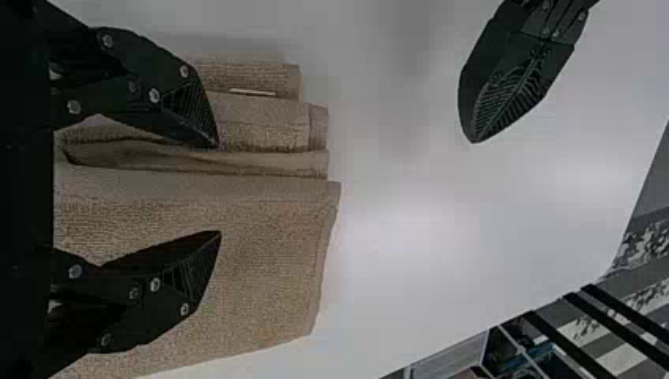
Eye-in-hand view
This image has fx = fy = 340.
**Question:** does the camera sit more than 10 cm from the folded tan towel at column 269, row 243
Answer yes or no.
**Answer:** Yes.

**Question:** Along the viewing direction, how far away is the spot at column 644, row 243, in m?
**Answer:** 2.508 m from the camera.

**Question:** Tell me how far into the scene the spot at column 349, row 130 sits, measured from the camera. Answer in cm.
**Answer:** Maybe 26.8 cm.

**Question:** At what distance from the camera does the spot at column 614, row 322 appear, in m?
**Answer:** It's roughly 1.751 m from the lens.

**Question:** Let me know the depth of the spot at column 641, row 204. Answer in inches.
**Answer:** The spot at column 641, row 204 sits about 88.3 in away.

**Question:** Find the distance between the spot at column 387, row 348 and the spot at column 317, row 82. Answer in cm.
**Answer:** My estimate is 31.5 cm.

